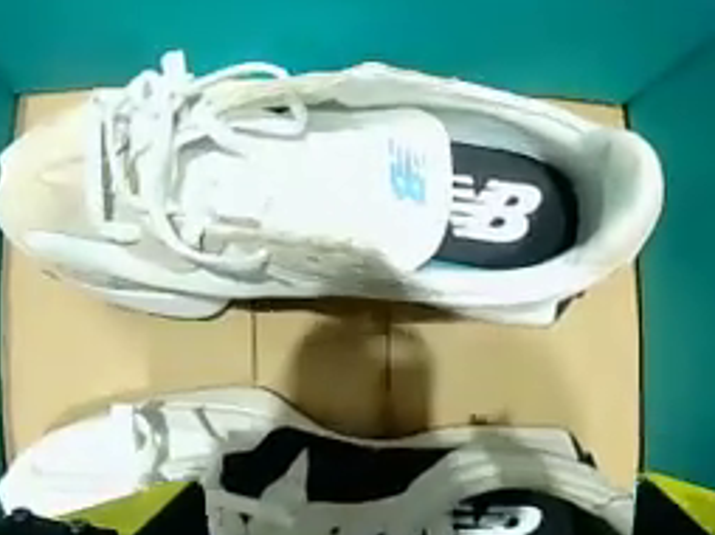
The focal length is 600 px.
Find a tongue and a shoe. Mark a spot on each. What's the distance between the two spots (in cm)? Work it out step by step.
Tongue: pixel (361, 187), depth ≈ 22.1 cm
Shoe: pixel (187, 195), depth ≈ 20.3 cm
Offset across the image ≈ 6.2 cm
Depth offset = 22.1 − 20.3 = 1.8 cm
Distance = √(offset across the image² + depth offset²) = √(6.2² + 1.8²) = 6.5 cm
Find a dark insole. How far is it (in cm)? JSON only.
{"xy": [510, 201], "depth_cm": 26.9}
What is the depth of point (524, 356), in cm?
31.0
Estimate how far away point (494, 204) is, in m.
0.268
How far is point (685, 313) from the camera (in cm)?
28.1
